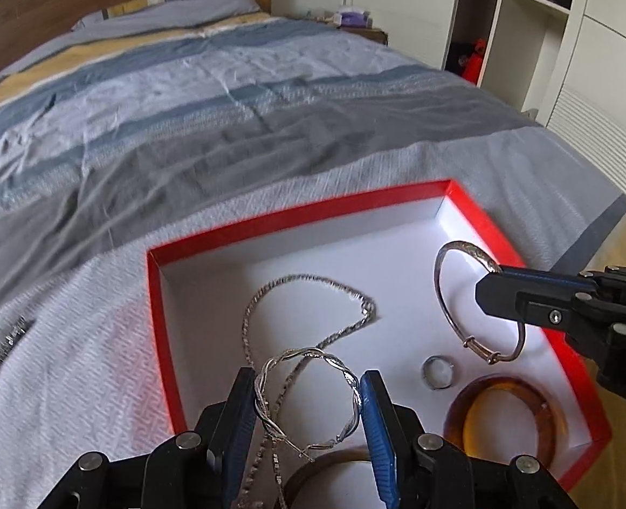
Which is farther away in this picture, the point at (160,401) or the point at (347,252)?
The point at (347,252)
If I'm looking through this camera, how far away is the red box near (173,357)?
Around 14.6 centimeters
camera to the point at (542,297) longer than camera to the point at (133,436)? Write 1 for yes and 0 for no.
0
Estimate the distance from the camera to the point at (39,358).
Around 15.7 centimeters
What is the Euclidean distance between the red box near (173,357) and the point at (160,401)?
Around 3.1 centimeters
